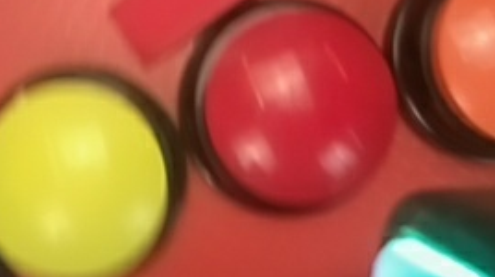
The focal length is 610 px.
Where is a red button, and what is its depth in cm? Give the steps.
Pixel: (294, 100)
Endpoints: (241, 17), (351, 190)
Size in pixels = sqrt((351 - 241)**2 + (190 - 17)**2) = 205 px
Actual size ~ 7.8 cm
Depth = focal length * actual size / size in pixels = 610 * 7.8 / 205 = 23.2 cm
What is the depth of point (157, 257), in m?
0.25
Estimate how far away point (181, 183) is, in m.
0.25
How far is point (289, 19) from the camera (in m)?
0.23
